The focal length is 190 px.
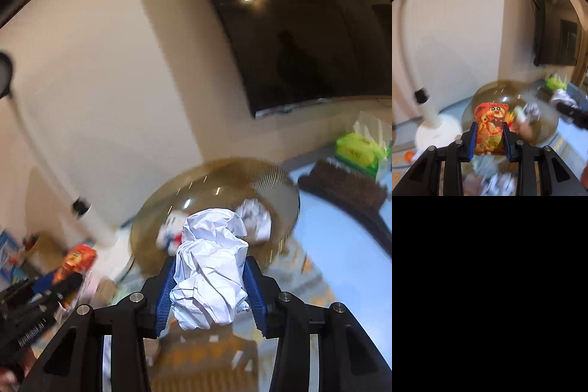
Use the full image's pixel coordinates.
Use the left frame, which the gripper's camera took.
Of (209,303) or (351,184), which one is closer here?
(209,303)

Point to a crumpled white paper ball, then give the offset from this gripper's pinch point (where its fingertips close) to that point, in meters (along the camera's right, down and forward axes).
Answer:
(212,265), offset (0.000, -0.009, -0.025)

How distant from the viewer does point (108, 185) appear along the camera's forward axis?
1.282 ft

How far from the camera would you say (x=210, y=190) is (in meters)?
0.386

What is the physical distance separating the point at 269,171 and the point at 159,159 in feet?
0.723

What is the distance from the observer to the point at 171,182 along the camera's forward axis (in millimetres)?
381

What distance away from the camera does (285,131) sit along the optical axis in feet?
1.275

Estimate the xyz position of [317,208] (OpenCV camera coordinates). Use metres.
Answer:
(0.214, 0.018, 0.279)

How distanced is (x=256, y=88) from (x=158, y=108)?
18.4cm

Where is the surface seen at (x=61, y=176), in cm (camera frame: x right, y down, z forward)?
(-25.8, -4.3, 28.7)

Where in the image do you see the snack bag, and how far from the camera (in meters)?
[80,260], 0.173 meters

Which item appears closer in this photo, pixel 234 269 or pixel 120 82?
pixel 234 269

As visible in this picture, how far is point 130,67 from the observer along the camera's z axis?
27.3cm

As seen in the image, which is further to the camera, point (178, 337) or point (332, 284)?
point (178, 337)

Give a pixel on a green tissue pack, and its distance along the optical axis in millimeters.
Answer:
(360, 151), 278 millimeters

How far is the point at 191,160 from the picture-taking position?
0.397 metres

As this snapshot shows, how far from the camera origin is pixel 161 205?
36.3cm

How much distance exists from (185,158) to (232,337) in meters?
0.338

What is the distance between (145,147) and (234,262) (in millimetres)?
323

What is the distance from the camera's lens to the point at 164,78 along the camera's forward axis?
0.973 ft
